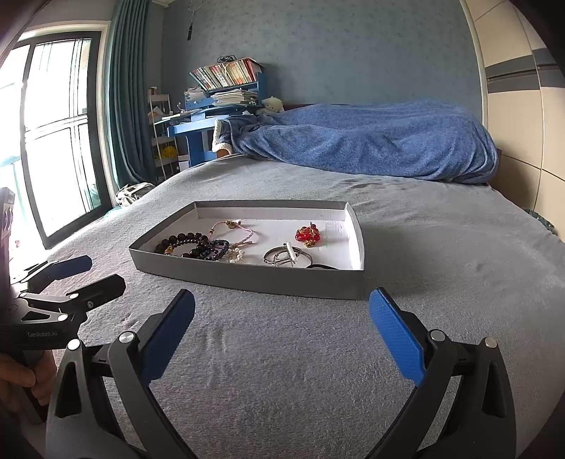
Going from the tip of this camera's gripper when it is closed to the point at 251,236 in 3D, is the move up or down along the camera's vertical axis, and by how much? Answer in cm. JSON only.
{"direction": "up", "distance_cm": 2.9}

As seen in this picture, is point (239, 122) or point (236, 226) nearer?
point (236, 226)

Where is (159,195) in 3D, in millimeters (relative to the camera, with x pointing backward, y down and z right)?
(-562, -107, -352)

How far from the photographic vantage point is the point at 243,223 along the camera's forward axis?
379 millimetres

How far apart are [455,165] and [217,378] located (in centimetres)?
93.8

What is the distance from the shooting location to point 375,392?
11.1 centimetres

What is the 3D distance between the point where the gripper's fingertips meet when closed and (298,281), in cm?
7.4

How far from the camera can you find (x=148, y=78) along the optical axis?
1539 millimetres

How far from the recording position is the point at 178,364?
0.453ft

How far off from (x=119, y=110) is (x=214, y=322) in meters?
2.08

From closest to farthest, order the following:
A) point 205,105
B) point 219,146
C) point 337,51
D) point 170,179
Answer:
point 170,179 < point 219,146 < point 337,51 < point 205,105

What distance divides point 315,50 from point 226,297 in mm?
1885

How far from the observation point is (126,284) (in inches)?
9.00

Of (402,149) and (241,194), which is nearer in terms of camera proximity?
(241,194)

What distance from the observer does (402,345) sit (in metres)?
0.07

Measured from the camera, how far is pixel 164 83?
5.659ft

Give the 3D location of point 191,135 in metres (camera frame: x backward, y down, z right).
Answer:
(-1.721, -0.874, -0.805)

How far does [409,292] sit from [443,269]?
0.260 ft

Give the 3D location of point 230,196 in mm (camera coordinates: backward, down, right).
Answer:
(-535, -88, -125)

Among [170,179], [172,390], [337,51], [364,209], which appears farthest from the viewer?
[337,51]

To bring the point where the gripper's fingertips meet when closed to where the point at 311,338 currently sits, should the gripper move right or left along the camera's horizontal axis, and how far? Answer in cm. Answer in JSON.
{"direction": "right", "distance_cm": 2.5}

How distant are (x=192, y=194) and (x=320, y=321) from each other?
50.7 centimetres

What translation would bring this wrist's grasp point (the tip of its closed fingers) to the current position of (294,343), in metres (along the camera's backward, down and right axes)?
(-0.032, 0.055, 0.011)

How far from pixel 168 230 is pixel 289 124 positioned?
3.514 feet

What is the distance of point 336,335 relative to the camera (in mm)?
164

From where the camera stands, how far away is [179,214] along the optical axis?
360 millimetres
